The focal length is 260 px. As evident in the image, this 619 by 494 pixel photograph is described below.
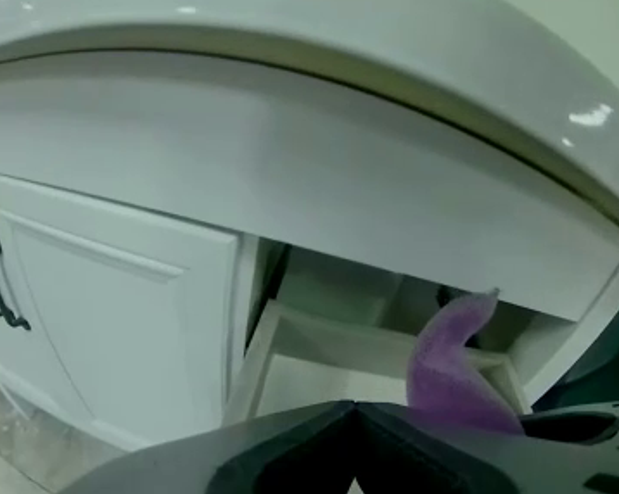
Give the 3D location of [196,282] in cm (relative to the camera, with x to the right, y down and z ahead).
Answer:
(-7.6, 2.3, 17.0)

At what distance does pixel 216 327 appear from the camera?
0.19 m

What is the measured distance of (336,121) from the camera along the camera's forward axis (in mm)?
119

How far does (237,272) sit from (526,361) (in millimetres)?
286

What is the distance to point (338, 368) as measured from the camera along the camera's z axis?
234 mm

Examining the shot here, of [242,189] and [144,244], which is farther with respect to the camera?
[144,244]

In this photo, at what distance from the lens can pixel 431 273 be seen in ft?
0.49

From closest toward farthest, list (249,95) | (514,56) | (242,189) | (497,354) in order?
(514,56)
(249,95)
(242,189)
(497,354)

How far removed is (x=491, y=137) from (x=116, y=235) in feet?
0.76

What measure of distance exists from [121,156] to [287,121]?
100mm

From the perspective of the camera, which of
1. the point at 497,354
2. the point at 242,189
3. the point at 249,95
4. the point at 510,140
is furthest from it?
the point at 497,354

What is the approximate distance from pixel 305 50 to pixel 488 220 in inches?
4.95

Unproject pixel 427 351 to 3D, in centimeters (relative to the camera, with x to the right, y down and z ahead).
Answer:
(6.5, 5.8, 12.7)

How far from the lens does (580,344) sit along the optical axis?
158 mm

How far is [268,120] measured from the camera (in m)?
0.12

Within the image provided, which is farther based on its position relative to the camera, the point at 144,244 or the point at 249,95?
the point at 144,244

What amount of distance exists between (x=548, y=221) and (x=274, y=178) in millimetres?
166

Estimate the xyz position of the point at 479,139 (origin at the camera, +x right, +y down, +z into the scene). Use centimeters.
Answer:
(8.3, -5.7, 11.1)

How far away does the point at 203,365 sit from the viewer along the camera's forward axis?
20.7 centimetres

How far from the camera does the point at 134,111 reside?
0.412 feet

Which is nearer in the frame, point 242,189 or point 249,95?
point 249,95

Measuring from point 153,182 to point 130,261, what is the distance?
0.06 meters

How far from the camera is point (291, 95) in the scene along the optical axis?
0.12 meters
